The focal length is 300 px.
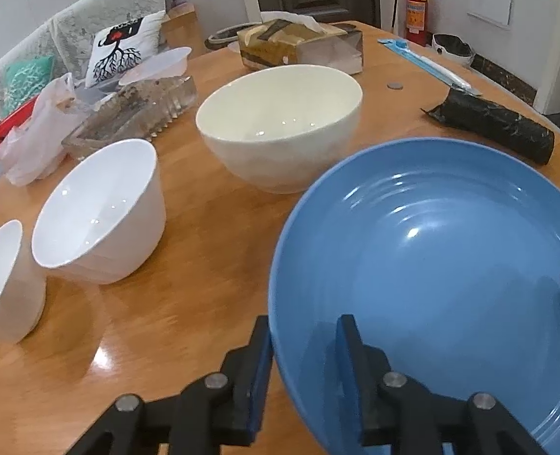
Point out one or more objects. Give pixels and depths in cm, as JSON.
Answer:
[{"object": "cream bowl", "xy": [280, 125], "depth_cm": 25.4}, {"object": "blue plate", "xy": [444, 286], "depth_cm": 14.5}]

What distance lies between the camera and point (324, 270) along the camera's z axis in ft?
0.483

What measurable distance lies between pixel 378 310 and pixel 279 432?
0.271 feet

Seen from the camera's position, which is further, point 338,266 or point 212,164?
point 212,164

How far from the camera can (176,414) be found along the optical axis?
0.060 m

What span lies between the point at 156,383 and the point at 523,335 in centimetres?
21.6

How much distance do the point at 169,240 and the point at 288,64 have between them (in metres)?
0.236

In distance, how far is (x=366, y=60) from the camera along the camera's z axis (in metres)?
0.377

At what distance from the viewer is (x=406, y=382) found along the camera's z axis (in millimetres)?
68

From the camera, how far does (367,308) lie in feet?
0.475

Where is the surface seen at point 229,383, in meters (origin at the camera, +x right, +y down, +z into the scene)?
(-0.015, 0.042, 0.073)

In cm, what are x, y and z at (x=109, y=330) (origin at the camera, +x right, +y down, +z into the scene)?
(-12.5, 7.1, 18.1)

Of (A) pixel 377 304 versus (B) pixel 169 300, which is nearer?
(A) pixel 377 304

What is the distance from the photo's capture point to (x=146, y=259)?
0.215 metres

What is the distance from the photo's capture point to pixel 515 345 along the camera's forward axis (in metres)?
0.113

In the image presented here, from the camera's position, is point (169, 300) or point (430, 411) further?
point (169, 300)

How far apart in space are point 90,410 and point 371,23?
247.8cm

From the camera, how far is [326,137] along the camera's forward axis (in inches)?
6.63
